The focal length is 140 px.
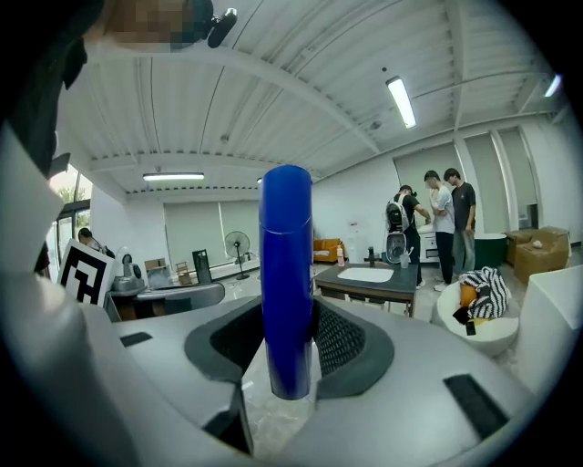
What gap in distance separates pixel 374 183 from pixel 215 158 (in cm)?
360.0

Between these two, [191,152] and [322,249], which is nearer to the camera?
[191,152]

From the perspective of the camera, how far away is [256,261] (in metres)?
4.41

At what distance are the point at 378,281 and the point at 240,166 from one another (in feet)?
9.40

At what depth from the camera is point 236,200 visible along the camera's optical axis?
14.356 ft

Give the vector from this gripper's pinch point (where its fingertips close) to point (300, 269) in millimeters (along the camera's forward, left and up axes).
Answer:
(-26, -12, 29)

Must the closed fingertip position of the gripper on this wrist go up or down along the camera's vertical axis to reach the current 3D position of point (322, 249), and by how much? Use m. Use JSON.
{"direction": "down", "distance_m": 0.526}

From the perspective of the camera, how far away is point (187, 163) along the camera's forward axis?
6.335 feet

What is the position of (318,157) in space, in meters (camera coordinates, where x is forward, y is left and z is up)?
(3.052, -0.640, 1.757)

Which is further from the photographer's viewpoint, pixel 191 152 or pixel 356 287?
pixel 191 152

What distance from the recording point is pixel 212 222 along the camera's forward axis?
3914mm

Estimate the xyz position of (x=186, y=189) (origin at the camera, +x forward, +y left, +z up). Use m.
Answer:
(3.263, 2.992, 1.168)

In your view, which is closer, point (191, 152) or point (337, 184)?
point (191, 152)

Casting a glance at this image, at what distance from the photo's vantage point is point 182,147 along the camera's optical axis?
1.70 m

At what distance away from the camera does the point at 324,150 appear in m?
2.79

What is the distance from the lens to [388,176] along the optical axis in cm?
275.7

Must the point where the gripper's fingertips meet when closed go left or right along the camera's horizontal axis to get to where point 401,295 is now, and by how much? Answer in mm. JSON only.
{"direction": "right", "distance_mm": 641}

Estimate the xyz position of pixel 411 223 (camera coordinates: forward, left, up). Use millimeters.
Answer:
(1596, -1700, 92)

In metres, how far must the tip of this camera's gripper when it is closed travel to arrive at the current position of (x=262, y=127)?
2.40

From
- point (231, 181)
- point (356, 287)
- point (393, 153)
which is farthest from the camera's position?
point (231, 181)

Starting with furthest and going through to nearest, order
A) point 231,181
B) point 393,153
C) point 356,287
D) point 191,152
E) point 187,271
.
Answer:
point 231,181 → point 187,271 → point 393,153 → point 191,152 → point 356,287

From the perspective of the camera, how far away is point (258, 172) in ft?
11.25

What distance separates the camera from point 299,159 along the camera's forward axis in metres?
3.03

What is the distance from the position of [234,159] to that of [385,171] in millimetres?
3409

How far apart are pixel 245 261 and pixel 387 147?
4.99 metres

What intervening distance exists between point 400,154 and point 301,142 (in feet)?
7.62

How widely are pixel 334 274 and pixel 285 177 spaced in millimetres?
1225
